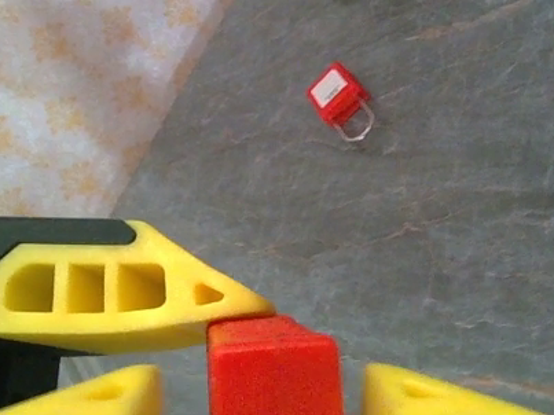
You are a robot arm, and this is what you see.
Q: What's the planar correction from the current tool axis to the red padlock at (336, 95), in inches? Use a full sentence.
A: The sideways and vertical offset from the gripper's axis to the red padlock at (336, 95) is 2.3 inches right and 1.9 inches down.
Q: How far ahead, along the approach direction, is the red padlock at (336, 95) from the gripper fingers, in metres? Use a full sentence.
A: The gripper's remaining advance to be level with the red padlock at (336, 95) is 0.349 metres.
